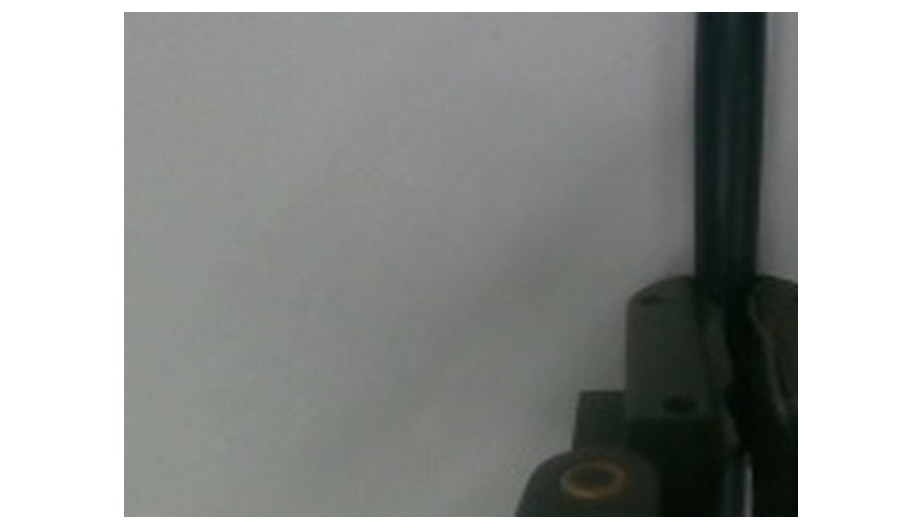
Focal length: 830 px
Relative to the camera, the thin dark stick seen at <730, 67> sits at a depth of 8.6cm.
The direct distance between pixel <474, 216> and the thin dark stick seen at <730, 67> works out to 3.5cm.
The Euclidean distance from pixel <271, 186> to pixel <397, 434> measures 3.4cm.
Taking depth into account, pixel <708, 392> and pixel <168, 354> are 7.0cm apart.
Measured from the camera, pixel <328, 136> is 10.3cm away.
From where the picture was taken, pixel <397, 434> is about 11.0cm away.
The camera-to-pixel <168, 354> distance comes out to 11.1cm.
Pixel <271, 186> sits 10.5cm from the camera.
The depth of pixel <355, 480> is 11.2cm.
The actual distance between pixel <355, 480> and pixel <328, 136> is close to 4.4cm.
